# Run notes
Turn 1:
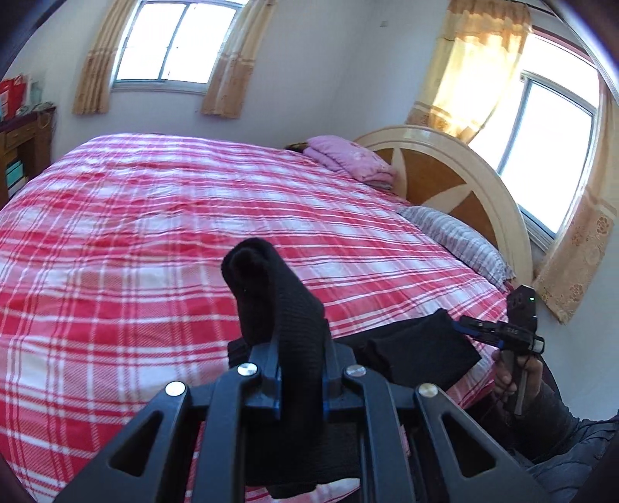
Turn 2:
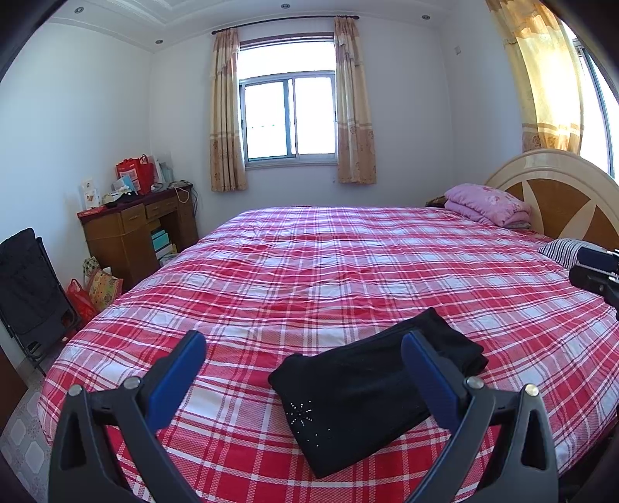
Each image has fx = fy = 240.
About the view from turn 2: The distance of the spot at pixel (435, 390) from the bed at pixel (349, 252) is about 69.2 cm.
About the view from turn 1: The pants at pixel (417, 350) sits 34.0 cm from the camera.
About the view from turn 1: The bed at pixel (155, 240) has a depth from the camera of 35.6 cm.
